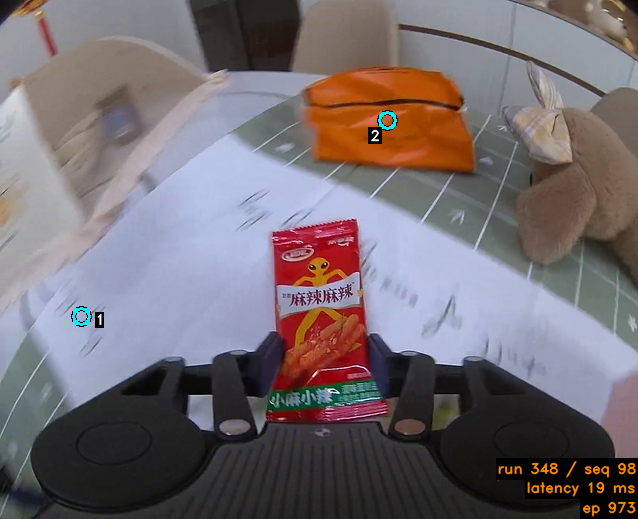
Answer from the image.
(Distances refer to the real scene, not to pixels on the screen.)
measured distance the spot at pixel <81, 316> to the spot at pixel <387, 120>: 0.32m
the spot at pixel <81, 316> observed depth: 0.20m
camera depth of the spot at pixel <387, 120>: 0.23m
